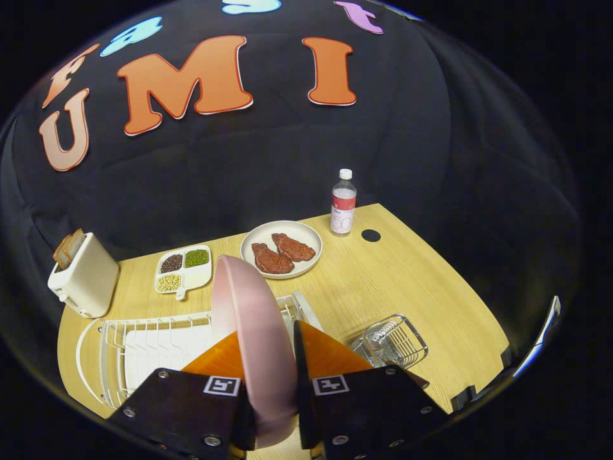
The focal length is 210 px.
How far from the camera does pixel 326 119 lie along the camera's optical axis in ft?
1.625

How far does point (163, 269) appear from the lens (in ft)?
1.362

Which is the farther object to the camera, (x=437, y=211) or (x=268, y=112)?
(x=437, y=211)

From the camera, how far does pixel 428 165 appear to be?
0.681 meters

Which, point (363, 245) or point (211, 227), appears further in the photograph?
point (211, 227)

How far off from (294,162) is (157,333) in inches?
22.46

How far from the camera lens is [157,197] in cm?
46.8

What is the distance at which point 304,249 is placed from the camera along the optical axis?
0.484 meters

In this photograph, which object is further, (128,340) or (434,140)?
(434,140)

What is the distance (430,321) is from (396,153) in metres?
0.585

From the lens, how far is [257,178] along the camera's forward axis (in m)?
0.544

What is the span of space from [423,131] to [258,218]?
686 mm

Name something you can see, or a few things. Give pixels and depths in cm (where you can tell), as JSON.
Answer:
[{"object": "wire basket", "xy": [391, 341]}, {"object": "wooden table", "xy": [371, 281], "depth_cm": 41.4}, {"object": "sectioned bean dish", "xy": [182, 268], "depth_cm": 41.9}, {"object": "toaster", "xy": [85, 277]}, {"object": "white dish rack", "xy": [147, 348], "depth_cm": 23.4}, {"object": "pink plate", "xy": [256, 332], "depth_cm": 8.2}]

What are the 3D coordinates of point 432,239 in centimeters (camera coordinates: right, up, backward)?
(64.7, -4.5, -92.6)

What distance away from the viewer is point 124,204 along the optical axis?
435 mm

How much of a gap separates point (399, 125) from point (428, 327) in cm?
65.2

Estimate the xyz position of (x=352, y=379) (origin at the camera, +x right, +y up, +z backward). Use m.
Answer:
(0.022, -0.068, -0.062)

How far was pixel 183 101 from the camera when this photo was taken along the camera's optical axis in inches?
13.43
